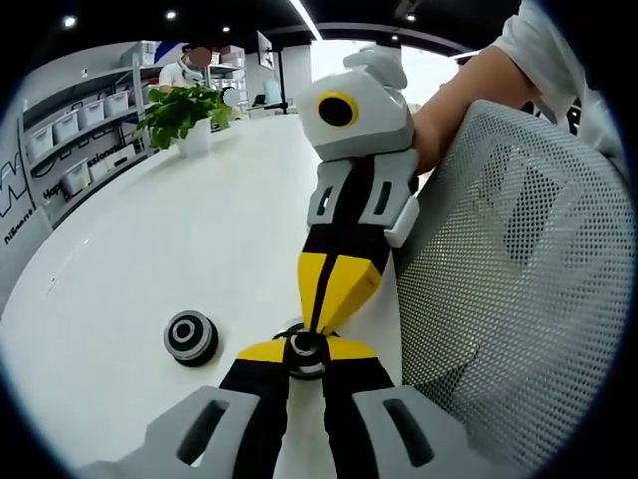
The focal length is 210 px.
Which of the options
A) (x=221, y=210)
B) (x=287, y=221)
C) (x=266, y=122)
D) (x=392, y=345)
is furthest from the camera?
(x=266, y=122)

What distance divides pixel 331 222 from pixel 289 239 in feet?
0.35

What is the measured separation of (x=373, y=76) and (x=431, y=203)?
0.14 m

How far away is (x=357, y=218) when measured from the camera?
12.8 cm

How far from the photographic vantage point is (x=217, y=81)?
2.51 meters

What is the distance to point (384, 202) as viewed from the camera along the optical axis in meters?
0.12

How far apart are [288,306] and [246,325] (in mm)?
37

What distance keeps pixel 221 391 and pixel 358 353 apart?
0.06 meters

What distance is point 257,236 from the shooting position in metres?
0.24

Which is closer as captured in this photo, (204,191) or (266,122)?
(204,191)

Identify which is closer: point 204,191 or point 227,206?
point 227,206

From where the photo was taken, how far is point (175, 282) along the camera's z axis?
0.601ft

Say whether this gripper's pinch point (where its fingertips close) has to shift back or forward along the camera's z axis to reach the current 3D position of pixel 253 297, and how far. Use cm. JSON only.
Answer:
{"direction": "forward", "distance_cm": 5.6}

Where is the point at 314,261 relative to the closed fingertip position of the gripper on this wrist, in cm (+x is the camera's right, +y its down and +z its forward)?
(-0.4, -4.8, 0.9)

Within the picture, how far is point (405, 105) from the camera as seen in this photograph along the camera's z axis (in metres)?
0.11

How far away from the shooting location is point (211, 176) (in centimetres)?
42.0

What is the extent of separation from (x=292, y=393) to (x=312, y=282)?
0.08 meters

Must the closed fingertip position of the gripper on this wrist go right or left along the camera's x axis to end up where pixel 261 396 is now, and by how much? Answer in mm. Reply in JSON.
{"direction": "left", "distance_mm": 21}

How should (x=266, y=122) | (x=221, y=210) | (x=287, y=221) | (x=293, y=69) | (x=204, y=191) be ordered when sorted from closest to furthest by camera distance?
(x=287, y=221), (x=221, y=210), (x=204, y=191), (x=266, y=122), (x=293, y=69)

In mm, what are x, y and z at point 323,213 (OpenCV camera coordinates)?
(6, -21, 145)

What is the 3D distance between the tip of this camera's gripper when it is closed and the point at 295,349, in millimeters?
18

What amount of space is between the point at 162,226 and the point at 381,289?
32.1 centimetres

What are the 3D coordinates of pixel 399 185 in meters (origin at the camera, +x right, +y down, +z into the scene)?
(0.051, -0.035, 0.117)

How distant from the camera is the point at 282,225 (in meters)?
0.25

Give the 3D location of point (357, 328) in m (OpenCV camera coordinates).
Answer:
(0.032, 0.064, 0.148)

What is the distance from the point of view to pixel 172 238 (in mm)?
244

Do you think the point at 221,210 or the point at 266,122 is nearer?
the point at 221,210
